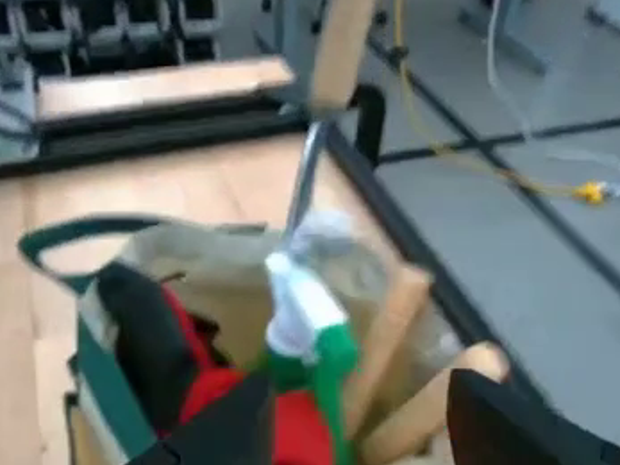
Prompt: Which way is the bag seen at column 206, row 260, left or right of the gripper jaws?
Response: left

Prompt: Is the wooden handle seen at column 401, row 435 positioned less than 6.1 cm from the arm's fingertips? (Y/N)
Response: N

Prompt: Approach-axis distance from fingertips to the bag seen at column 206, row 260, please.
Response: approx. 19.5 cm

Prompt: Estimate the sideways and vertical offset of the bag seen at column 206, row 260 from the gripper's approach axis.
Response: left: 6.3 cm and down: 3.6 cm

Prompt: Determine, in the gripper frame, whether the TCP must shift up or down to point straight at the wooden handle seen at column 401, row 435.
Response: down

